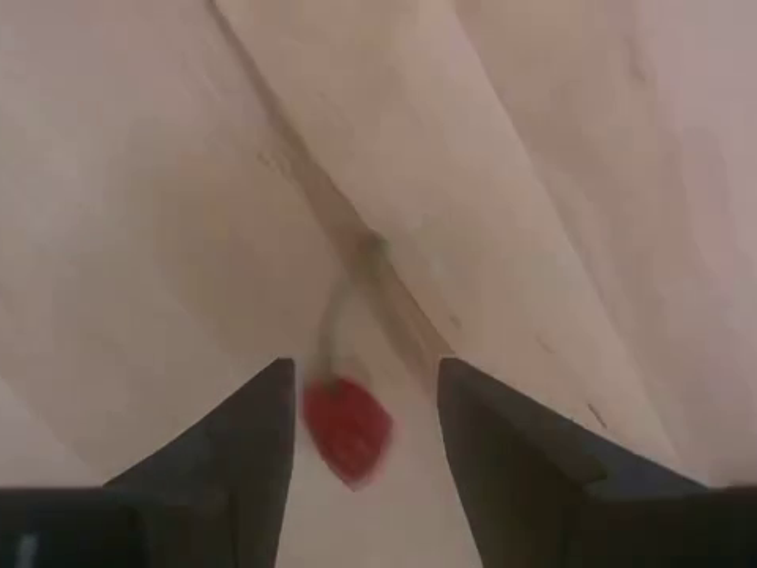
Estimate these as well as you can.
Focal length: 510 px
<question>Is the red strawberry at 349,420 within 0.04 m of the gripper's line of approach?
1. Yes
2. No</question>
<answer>1.</answer>
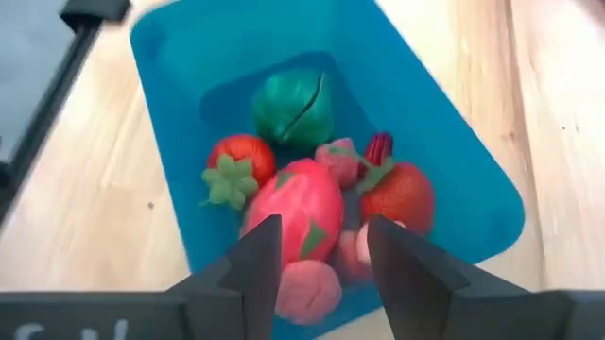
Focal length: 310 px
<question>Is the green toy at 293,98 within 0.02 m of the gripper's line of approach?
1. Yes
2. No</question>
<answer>2.</answer>
